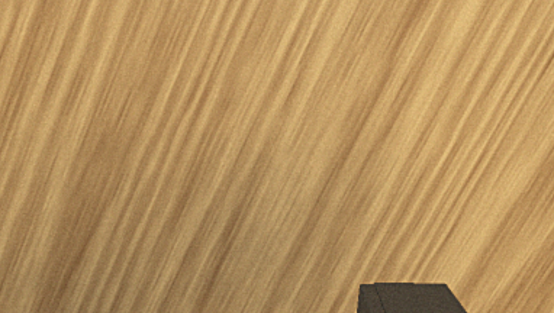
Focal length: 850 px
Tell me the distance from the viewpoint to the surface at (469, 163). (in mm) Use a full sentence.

The camera is separated from the surface at (469, 163) by 235 millimeters.

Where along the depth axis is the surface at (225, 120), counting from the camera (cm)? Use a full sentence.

From the viewpoint of this photo, the surface at (225, 120) is 22.2 centimeters away.

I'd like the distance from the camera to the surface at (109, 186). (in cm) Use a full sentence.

The distance between the lens and the surface at (109, 186) is 22.5 centimeters.

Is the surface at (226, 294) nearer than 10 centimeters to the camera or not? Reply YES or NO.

NO

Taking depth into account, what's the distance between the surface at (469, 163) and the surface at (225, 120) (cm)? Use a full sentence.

The direct distance between the surface at (469, 163) and the surface at (225, 120) works out to 6.6 centimeters.

